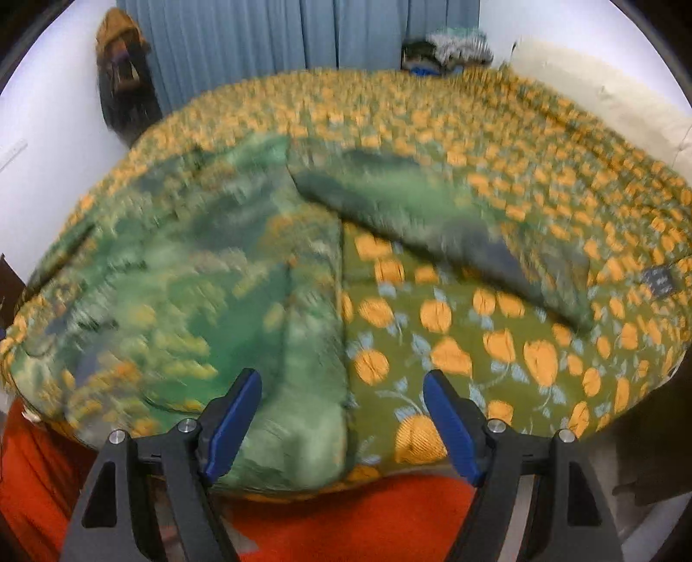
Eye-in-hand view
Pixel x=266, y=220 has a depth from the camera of 29.7 centimeters.
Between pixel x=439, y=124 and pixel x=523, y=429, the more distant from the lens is pixel x=439, y=124.
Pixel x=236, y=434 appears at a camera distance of 8.4 centimeters.
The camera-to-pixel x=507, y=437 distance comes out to 6.6 centimeters.
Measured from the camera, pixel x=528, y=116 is 63.0 centimeters away.
